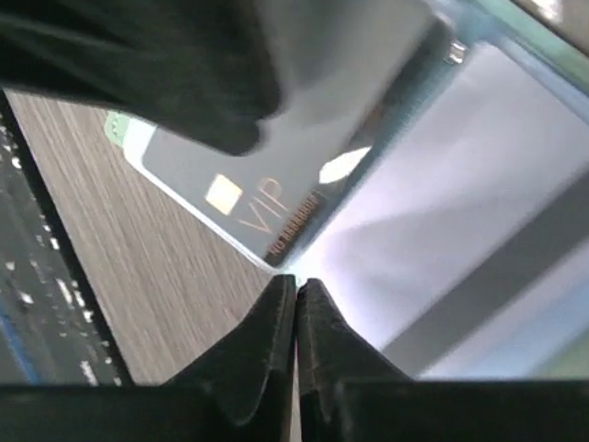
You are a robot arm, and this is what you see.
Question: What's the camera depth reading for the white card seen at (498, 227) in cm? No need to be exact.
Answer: 14

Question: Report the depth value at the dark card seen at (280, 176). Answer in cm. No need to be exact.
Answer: 16

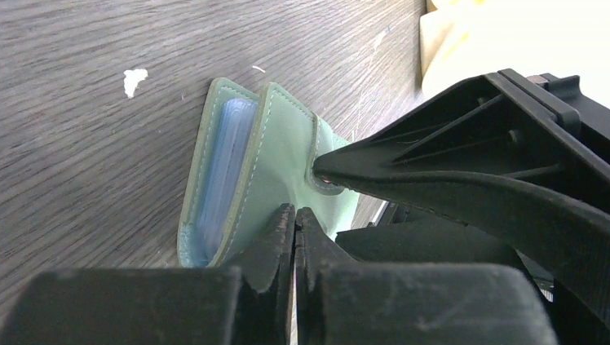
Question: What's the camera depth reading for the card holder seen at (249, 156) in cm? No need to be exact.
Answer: 12

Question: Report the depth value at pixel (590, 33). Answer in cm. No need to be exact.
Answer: 47

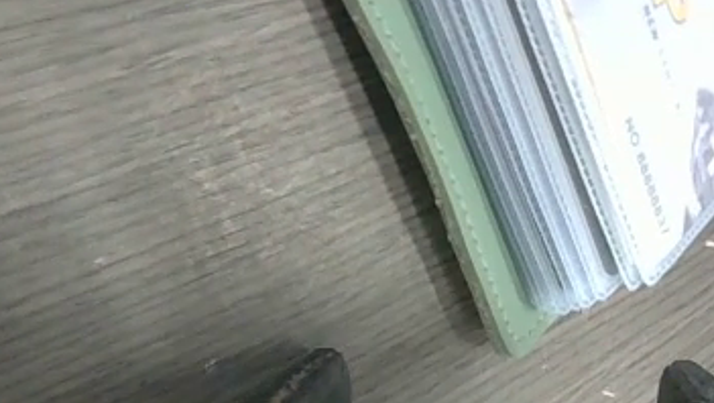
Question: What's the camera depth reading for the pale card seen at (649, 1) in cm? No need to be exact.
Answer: 16

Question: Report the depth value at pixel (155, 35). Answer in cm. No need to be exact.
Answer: 14

